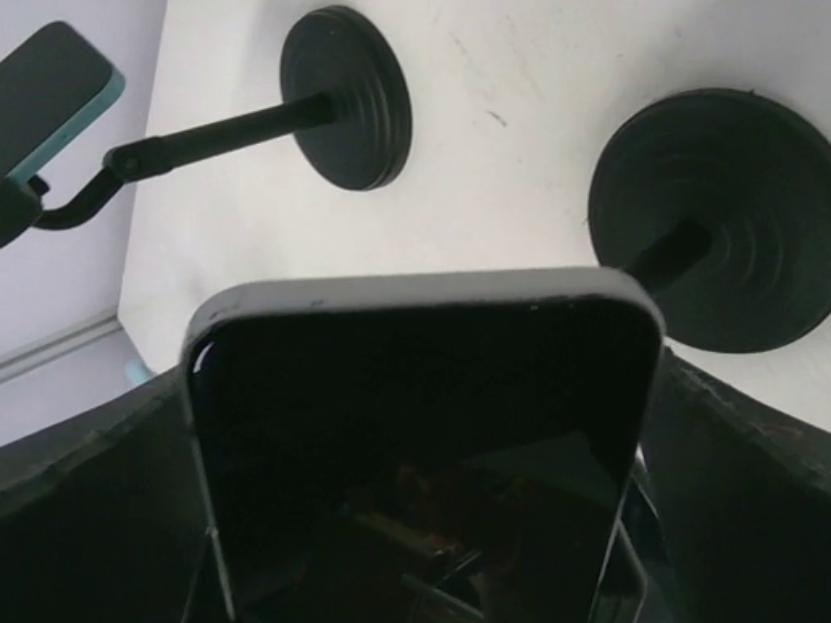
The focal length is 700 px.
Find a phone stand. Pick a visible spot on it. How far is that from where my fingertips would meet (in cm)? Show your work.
Where the fingertips would meet: at (440, 356), depth ≈ 14.9 cm
Phone stand: at (723, 200), depth ≈ 27.4 cm
Forward = object depth − fingertip depth = 27.4 − 14.9 = 12.5 cm
Right of the fingertips ≈ 11.0 cm
Down from the fingertips ≈ -4.6 cm
Straight-line distance = √(forward² + right² + down²) = √(12.5² + 11.0² + (-4.6)²) = 17.3 cm
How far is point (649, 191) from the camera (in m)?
0.294
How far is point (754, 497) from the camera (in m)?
0.091
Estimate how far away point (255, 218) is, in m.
0.599
